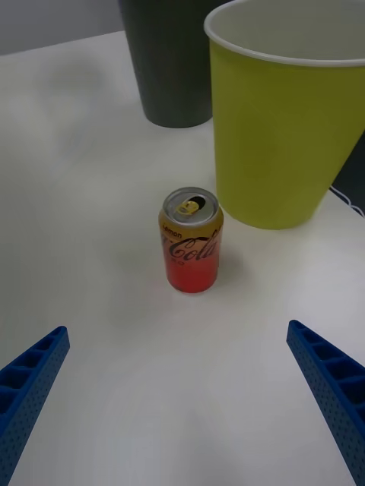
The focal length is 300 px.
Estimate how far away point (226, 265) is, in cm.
39.5
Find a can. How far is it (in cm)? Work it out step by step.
Pixel: (191, 239)
Edges: (160, 236), (219, 243)
Apparent span = √((219 - 160)² + (243 - 236)²) = 59 px
Physical span ≈ 6.0 cm
Distance from the camera = focal length × physical span / apparent span = 300 × 6.0 / 59 = 30.5 cm
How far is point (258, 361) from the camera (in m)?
0.317
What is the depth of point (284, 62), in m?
0.240
